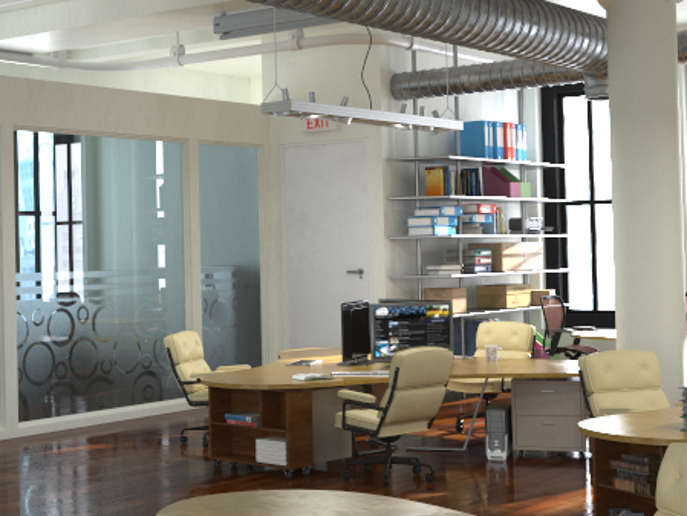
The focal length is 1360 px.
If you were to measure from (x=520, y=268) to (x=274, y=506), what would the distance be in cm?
1198

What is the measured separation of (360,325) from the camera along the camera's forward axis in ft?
40.2

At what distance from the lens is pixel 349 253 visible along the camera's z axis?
16031mm

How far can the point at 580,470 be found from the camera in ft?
36.5

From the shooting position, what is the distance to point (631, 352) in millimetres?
10023

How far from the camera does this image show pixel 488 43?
11.0m

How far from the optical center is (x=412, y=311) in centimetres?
1192

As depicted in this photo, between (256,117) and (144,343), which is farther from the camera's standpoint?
(256,117)

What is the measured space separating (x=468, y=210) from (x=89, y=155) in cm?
484

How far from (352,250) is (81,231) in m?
3.55

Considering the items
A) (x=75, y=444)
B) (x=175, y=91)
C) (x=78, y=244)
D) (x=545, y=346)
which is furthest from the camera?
(x=175, y=91)

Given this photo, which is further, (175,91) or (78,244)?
(175,91)

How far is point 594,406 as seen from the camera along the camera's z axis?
9776mm

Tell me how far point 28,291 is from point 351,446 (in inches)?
150

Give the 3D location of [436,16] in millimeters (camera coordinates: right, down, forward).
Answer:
(654, -1749, 10023)

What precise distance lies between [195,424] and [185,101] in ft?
12.2

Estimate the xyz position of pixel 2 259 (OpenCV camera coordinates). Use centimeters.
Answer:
(-325, 2, 1271)

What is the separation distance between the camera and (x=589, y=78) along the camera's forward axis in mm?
13214

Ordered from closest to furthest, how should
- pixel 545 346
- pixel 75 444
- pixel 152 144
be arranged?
pixel 75 444 → pixel 152 144 → pixel 545 346

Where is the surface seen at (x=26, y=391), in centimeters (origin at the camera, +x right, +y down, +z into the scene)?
(-309, 132, 1307)

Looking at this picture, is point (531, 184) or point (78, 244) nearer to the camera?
point (78, 244)

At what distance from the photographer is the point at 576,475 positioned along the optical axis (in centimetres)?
1091

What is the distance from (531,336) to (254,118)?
4589 mm
